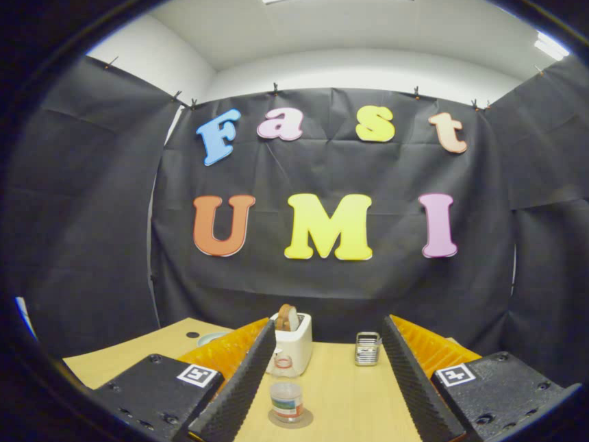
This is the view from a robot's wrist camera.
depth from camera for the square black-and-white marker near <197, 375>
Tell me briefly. 6.4 centimeters or so.
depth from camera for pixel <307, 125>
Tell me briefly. 103.6 centimeters or so.
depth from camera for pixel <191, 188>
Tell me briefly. 111.5 centimeters or so.
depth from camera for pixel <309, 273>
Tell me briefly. 83.0 centimeters or so.
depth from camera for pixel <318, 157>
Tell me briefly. 97.0 centimeters or so.
